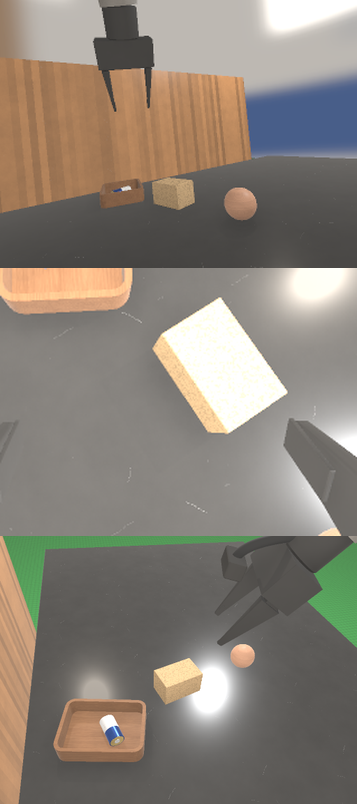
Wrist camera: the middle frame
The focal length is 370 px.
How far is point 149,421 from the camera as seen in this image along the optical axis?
0.377 meters

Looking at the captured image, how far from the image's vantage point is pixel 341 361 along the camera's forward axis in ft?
1.388

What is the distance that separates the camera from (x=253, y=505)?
0.393m

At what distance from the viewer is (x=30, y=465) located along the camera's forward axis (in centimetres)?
35.0

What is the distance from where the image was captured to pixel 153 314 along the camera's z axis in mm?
386

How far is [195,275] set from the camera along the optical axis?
1.306ft
